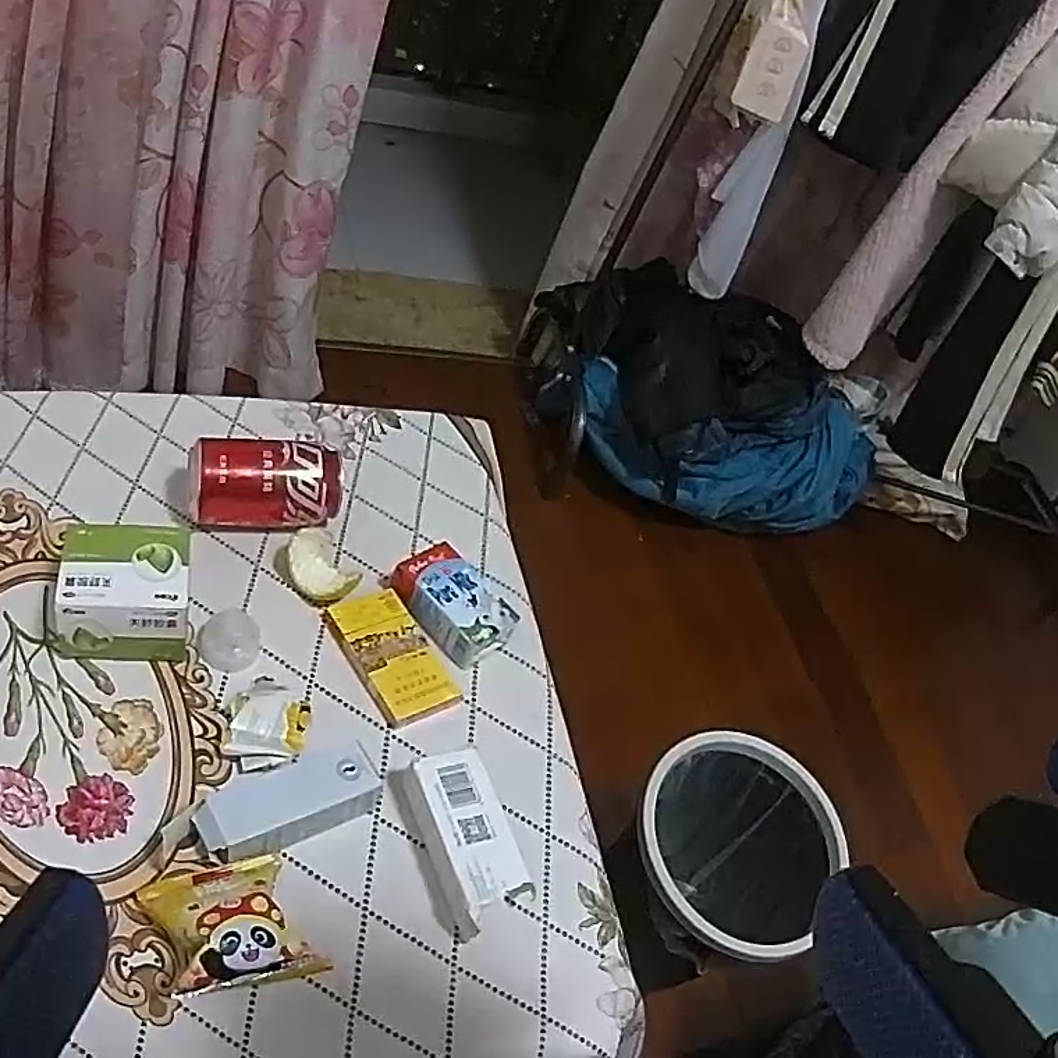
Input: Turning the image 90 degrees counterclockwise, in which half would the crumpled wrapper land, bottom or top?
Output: Bottom.
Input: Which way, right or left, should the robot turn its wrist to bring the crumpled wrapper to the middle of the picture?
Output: Left.
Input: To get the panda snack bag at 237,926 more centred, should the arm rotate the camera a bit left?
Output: Yes.
